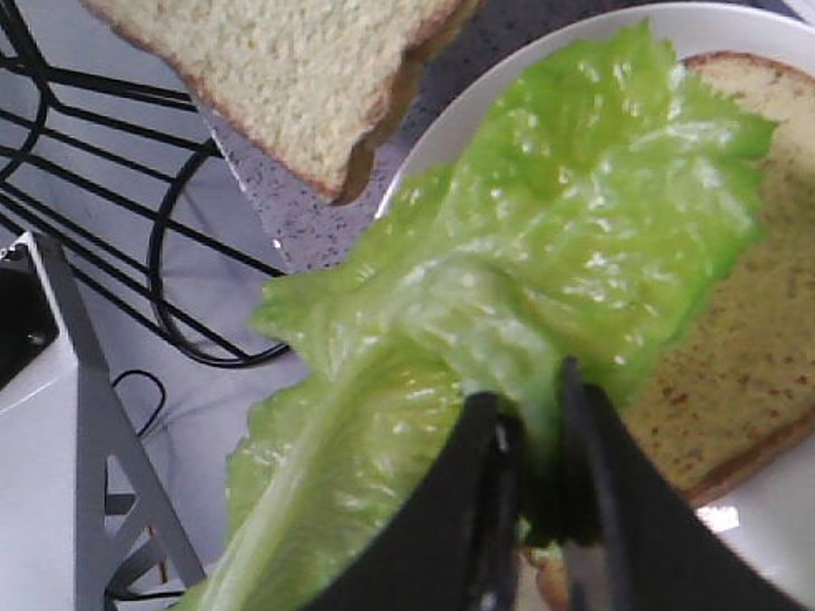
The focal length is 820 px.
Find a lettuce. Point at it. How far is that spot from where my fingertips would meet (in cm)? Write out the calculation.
Where the fingertips would meet: at (543, 454), depth ≈ 11.7 cm
Lettuce: at (581, 231), depth ≈ 13.1 cm
Forward = object depth - fingertip depth = 13.1 - 11.7 = 1.4 cm
Right of the fingertips ≈ 0.6 cm
Down from the fingertips ≈ -3.2 cm
Distance = √(forward² + right² + down²) = √(1.4² + 0.6² + (-3.2)²) = 3.5 cm
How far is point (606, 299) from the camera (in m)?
0.128
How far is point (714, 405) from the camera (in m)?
0.207
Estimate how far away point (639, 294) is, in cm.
12.7
